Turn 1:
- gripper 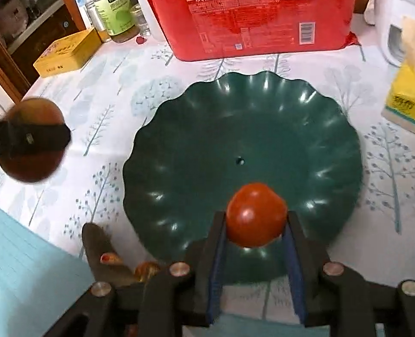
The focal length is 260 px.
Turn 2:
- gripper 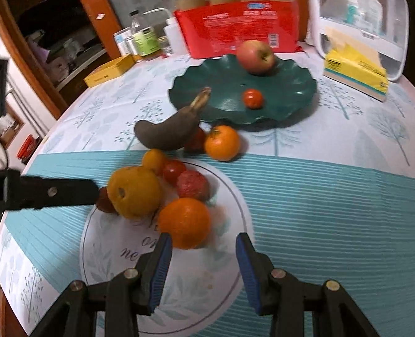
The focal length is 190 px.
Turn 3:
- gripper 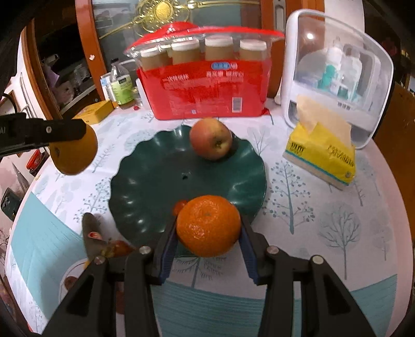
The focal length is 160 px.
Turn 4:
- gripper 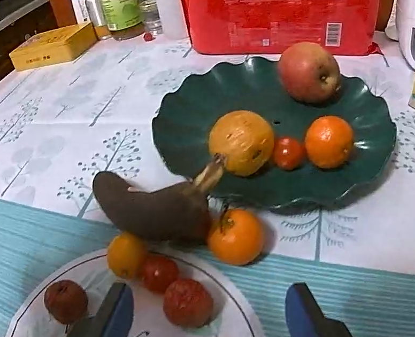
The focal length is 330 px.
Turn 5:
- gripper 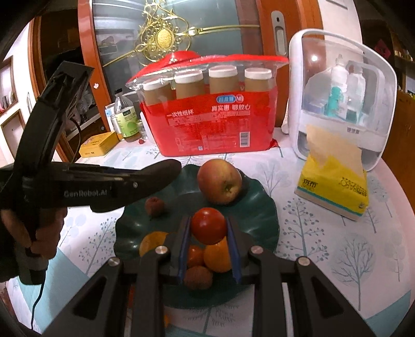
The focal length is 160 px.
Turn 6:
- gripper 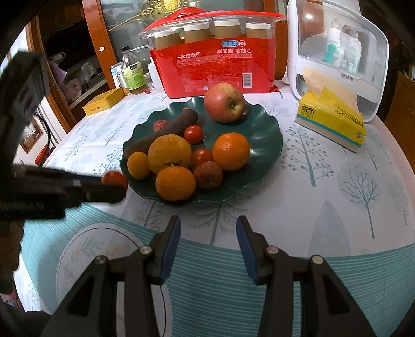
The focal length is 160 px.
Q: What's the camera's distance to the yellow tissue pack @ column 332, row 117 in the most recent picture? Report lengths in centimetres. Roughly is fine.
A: 19cm
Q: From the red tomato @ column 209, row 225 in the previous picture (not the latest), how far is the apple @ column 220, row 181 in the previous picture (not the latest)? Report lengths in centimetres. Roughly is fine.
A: 11cm
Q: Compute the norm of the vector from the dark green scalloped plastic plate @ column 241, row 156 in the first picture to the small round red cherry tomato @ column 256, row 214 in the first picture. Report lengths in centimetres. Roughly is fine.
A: 17cm
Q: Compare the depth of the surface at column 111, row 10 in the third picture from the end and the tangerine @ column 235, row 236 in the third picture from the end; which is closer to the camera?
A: the tangerine @ column 235, row 236 in the third picture from the end
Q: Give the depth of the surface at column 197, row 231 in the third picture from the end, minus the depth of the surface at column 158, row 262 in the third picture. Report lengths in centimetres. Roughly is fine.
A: 17cm
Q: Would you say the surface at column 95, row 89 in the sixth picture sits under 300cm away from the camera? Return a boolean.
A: true
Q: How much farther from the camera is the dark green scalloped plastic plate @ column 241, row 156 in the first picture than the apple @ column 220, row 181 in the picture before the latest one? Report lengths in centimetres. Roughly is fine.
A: 6cm
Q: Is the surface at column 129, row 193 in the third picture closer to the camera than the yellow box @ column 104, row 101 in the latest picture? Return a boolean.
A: true
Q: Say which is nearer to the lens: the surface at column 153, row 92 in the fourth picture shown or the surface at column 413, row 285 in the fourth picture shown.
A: the surface at column 413, row 285 in the fourth picture shown
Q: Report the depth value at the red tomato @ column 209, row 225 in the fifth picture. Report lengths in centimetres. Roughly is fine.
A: 11cm
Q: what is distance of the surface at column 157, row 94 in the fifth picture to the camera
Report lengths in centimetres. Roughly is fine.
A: 27cm
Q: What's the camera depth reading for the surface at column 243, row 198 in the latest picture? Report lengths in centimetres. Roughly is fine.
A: 18cm
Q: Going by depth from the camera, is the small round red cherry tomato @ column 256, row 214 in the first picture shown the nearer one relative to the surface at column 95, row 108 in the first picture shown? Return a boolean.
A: true
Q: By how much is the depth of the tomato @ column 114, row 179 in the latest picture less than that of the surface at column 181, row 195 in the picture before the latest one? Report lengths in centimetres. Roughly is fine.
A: 15cm
